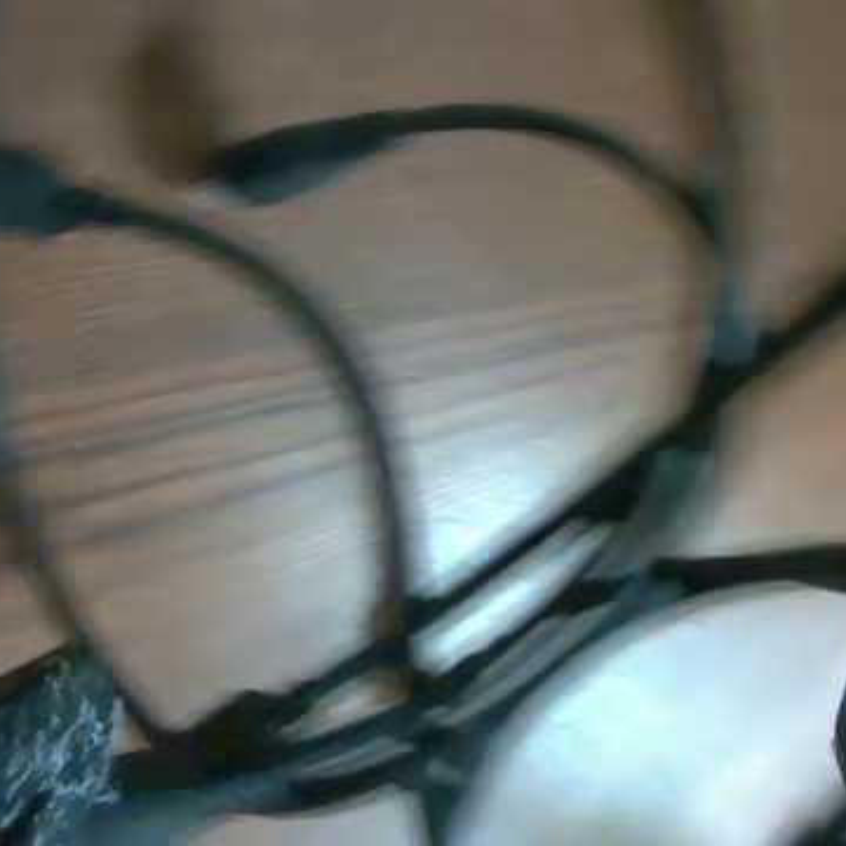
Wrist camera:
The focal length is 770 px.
Is the black plug at (287, 160) left or right of the robot hand? Left.
What vertical correction in the tool frame aligns the tool tip with the black plug at (287, 160)? Up: 4.6 cm.
Report the depth value at the black plug at (287, 160). About 20.2 cm.
